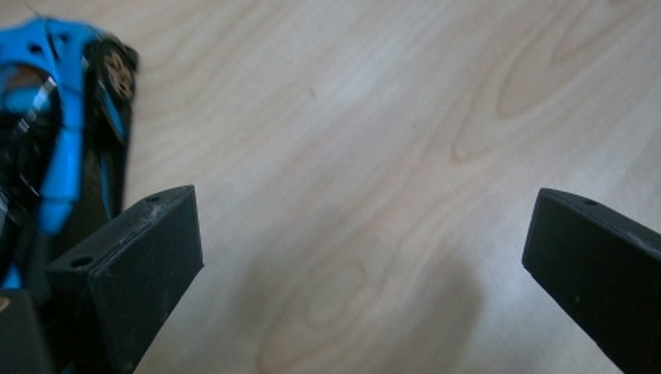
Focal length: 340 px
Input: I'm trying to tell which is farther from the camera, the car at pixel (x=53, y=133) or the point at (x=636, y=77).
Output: The point at (x=636, y=77).
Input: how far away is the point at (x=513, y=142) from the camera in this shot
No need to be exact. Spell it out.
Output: Thirteen centimetres.
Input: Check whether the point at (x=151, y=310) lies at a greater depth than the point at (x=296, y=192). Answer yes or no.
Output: No.
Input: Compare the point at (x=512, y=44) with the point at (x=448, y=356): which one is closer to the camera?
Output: The point at (x=448, y=356).
